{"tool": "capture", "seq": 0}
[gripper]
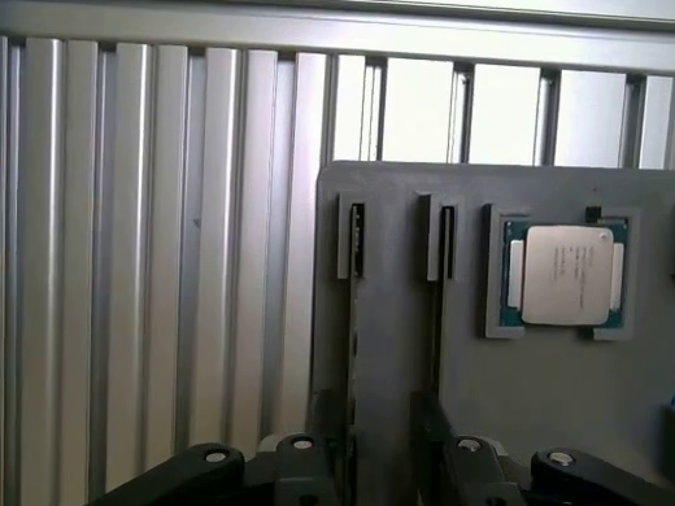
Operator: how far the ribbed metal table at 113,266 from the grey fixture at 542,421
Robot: Just about 8.3 inches.
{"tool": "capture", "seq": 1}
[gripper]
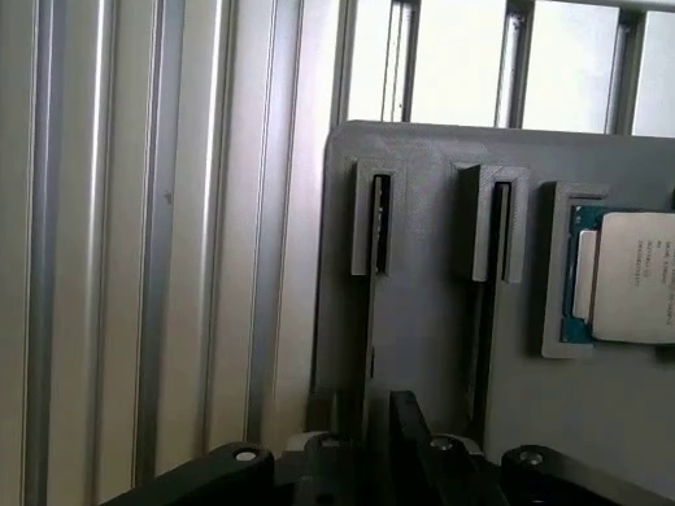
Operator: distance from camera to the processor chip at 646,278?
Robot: About 6.4 inches from the camera.
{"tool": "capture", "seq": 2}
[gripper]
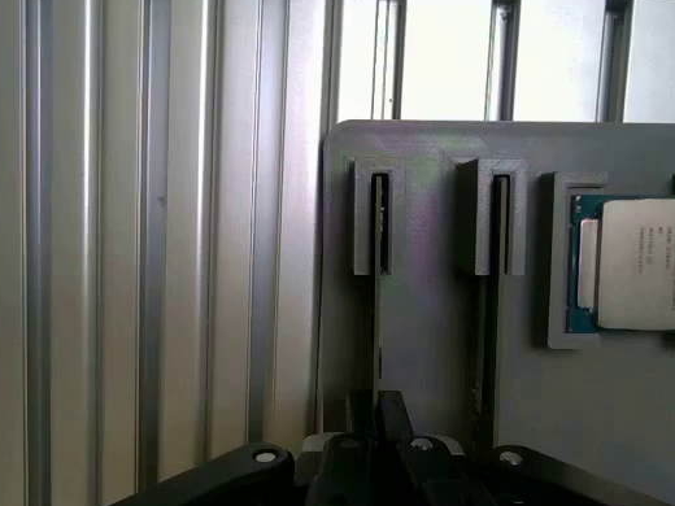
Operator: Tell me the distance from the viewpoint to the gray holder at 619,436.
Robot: I'd estimate 7.1 inches.
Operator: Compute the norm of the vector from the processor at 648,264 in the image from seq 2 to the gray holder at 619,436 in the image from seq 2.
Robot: Around 2.5 inches, point to point.
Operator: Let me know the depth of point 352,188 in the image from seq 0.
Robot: 9.0 inches.
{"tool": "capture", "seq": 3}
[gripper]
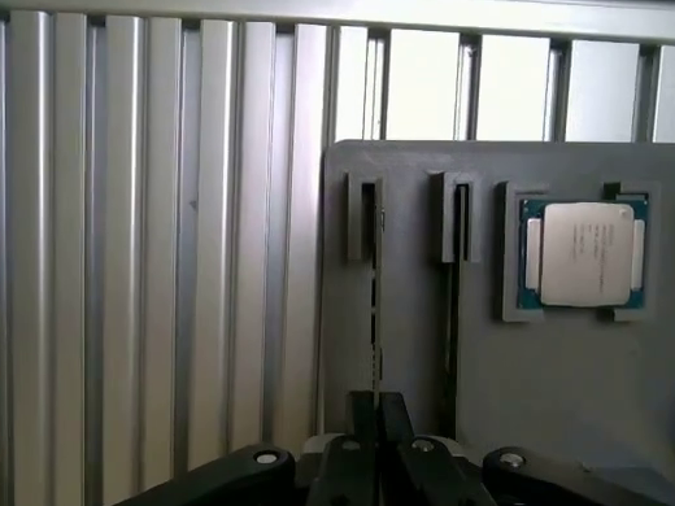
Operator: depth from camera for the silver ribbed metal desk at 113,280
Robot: 8.8 inches, roughly.
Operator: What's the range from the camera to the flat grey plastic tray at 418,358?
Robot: 8.7 inches from the camera.
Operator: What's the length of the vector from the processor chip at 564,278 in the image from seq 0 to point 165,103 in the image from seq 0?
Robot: I'd say 7.5 inches.
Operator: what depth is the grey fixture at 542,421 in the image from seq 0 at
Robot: Somewhere near 9.2 inches.
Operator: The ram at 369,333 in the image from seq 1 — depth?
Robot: That's 6.2 inches.
